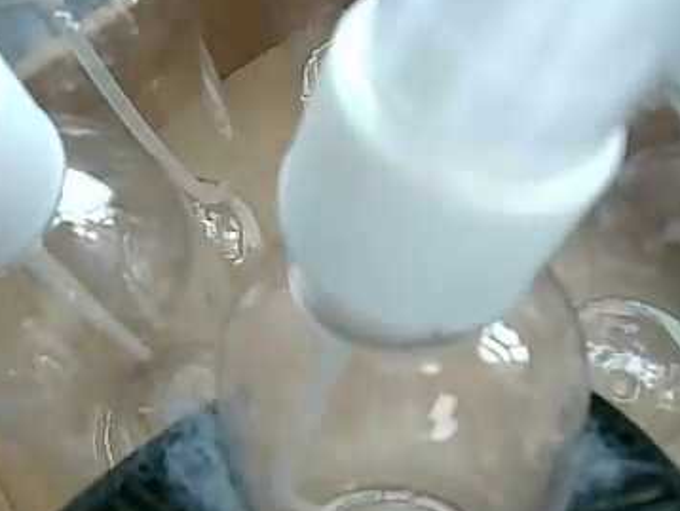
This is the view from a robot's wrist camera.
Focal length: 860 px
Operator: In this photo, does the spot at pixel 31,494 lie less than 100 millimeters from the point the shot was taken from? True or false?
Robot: False.
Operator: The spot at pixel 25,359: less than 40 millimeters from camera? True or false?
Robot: False.
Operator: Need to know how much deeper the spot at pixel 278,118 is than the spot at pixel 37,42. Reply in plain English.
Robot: Estimated 95 millimeters.
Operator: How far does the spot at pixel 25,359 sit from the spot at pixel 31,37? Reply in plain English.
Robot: Looks like 47 millimeters.
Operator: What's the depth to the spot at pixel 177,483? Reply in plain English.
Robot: It's about 107 millimeters away.
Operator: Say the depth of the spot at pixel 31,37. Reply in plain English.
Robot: 118 millimeters or so.
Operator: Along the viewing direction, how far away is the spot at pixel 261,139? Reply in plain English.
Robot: About 212 millimeters from the camera.
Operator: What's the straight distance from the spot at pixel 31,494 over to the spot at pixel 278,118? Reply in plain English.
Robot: roughly 105 millimeters
